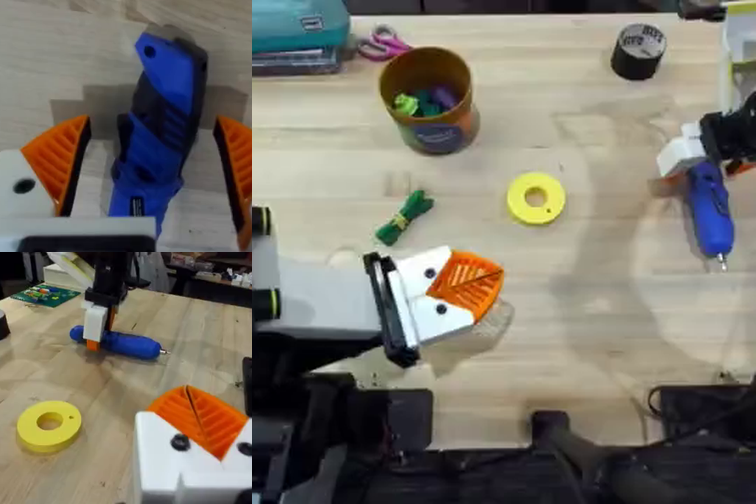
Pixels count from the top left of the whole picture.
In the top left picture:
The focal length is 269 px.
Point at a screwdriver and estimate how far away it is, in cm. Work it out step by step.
Pixel: (159, 134)
Edge pixels: (117, 121), (194, 140)
Size in the image = √((194 - 117)² + (140 - 121)²) = 79 px
Actual size ≈ 5.6 cm
Distance = focal length × actual size / size in the image = 269 × 5.6 / 79 = 19.1 cm
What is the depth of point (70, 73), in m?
0.20
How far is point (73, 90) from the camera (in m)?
0.20
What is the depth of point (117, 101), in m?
0.21
